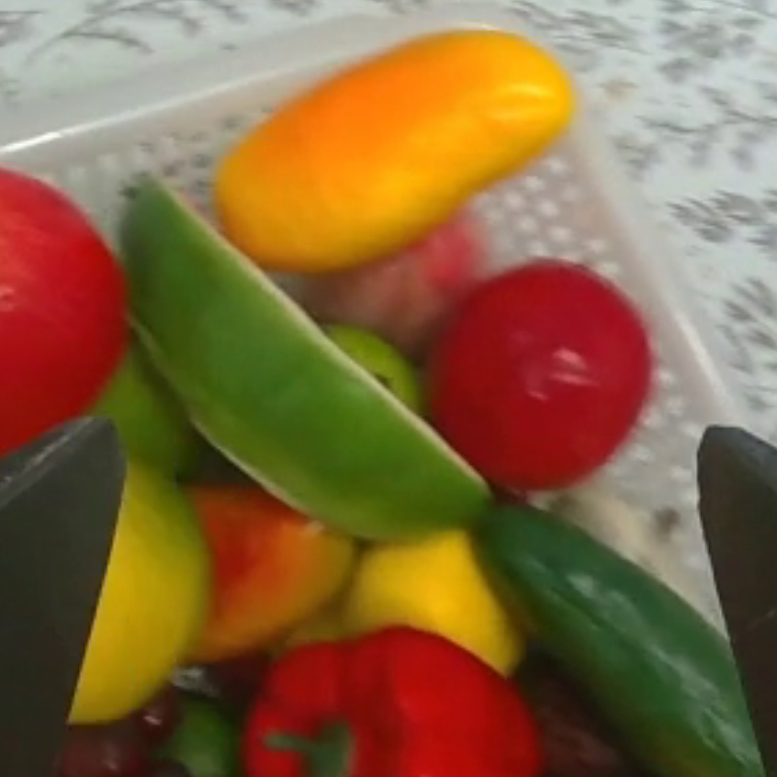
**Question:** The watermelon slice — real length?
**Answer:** Around 123 millimetres, longest side.

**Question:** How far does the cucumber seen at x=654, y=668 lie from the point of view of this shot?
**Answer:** Depth: 322 millimetres.

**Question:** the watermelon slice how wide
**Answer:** Somewhere near 44 millimetres.

